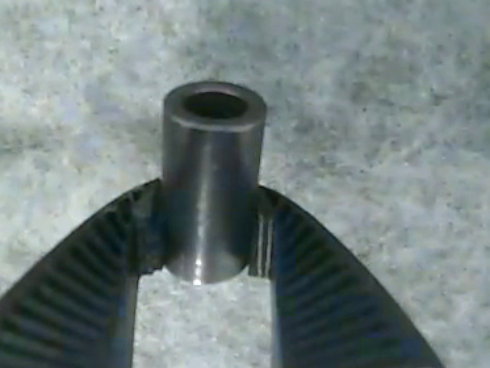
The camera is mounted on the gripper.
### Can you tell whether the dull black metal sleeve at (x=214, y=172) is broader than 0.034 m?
no

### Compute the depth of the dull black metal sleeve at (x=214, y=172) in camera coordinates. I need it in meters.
0.107

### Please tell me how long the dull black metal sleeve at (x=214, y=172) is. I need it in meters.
0.040

